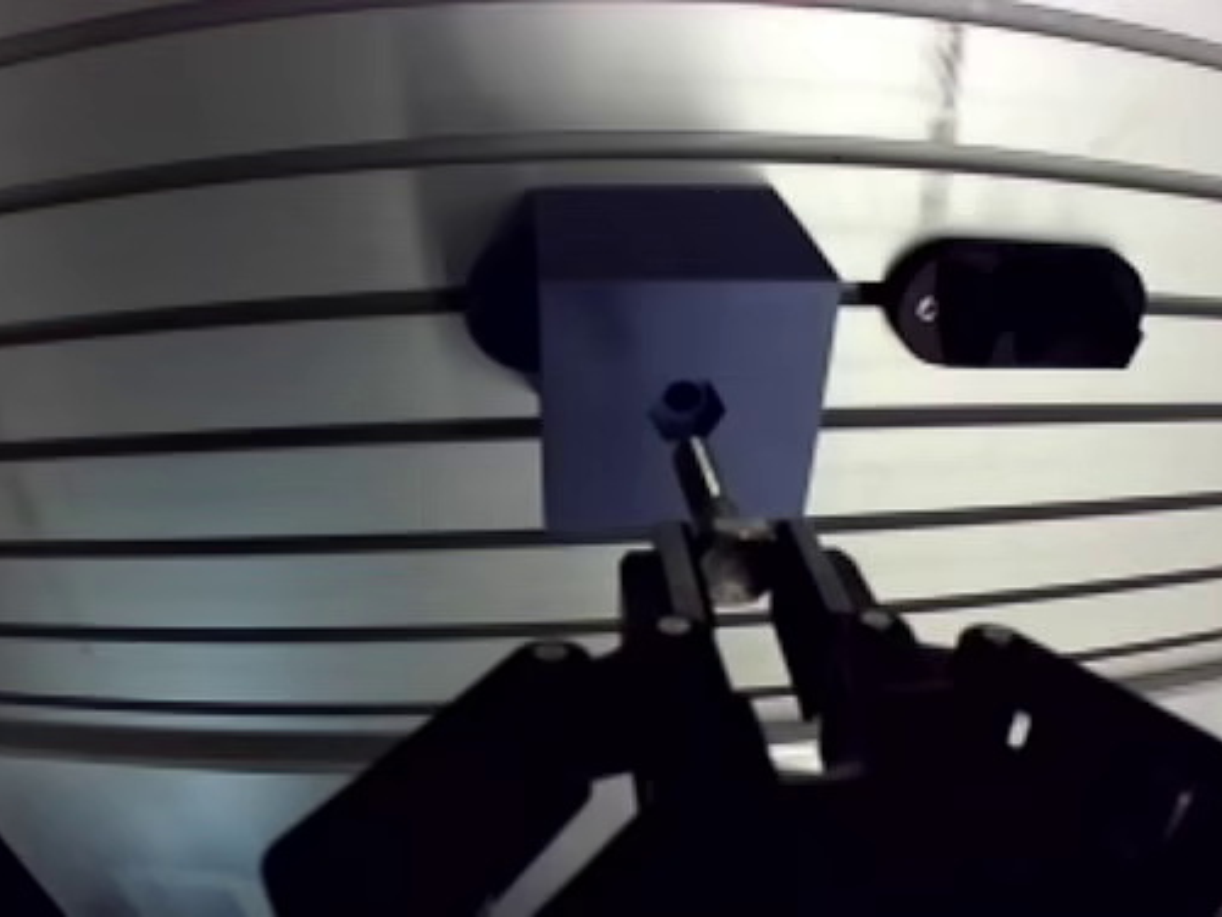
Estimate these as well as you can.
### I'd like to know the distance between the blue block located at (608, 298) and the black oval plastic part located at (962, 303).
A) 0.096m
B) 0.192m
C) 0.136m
C

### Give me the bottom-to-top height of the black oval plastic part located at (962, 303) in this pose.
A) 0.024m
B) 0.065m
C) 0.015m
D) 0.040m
D

